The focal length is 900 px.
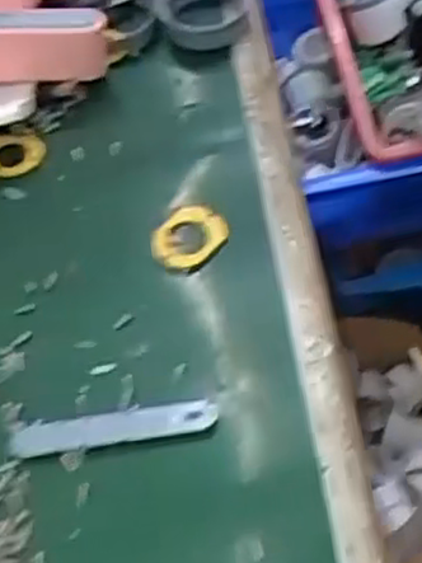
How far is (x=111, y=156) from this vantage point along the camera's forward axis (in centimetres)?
53.8

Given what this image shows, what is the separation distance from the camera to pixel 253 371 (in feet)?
1.479

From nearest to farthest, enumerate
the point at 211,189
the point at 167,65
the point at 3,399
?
the point at 3,399 → the point at 211,189 → the point at 167,65

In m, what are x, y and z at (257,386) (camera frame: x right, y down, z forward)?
(0.023, 0.052, 0.447)

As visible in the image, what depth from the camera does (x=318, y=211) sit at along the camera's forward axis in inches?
35.12

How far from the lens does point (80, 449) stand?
433 millimetres

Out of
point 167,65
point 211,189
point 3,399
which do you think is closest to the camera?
point 3,399

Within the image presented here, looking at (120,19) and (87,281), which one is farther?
(120,19)

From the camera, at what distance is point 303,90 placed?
102.3cm

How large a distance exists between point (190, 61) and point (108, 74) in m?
0.053

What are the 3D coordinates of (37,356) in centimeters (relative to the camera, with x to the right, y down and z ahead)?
(-8.8, 3.8, 46.9)

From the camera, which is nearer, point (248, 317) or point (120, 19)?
point (248, 317)

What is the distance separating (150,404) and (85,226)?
11.8 cm

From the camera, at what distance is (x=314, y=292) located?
47.3cm

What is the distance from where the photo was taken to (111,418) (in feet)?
1.446

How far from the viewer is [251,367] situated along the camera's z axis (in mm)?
452

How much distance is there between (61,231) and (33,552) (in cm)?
17.4

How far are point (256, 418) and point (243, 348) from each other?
3.8 cm

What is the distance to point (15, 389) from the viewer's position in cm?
46.0

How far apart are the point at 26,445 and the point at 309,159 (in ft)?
2.019

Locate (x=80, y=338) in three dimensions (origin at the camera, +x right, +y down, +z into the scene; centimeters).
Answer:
(-6.7, 2.9, 47.3)
